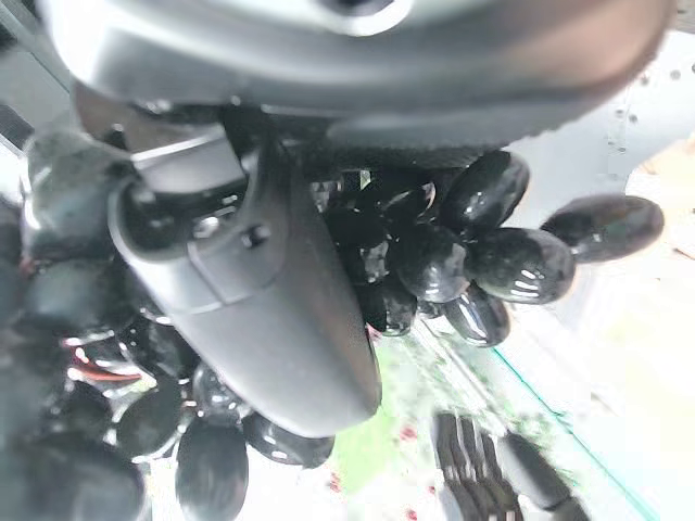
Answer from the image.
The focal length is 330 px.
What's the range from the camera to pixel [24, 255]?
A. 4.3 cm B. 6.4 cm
B
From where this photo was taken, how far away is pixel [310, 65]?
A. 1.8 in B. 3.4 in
A
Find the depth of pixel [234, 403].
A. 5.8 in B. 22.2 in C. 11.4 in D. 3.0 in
D
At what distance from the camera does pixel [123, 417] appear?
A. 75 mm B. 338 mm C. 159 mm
A
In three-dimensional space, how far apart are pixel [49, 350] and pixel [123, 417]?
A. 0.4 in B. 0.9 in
B
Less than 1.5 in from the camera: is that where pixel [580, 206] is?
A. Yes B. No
B
